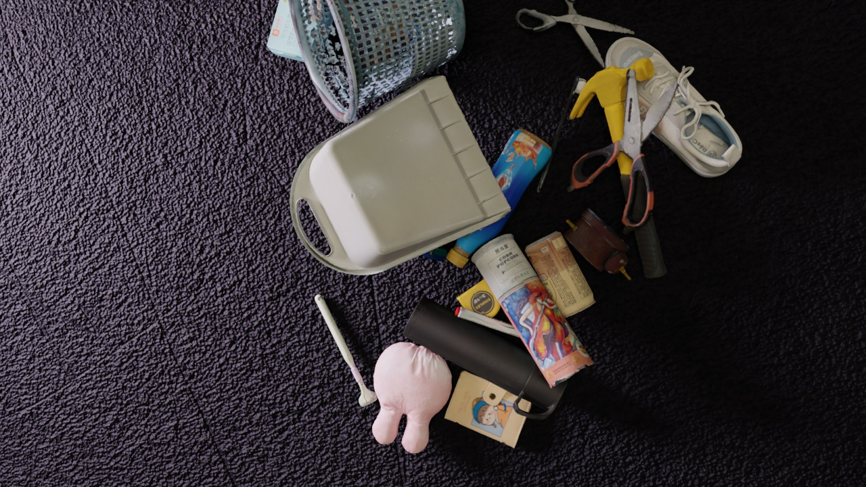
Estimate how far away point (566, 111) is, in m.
0.913
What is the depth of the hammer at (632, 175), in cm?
87.4
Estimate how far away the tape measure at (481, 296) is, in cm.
93.3
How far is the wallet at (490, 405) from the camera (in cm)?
93.6
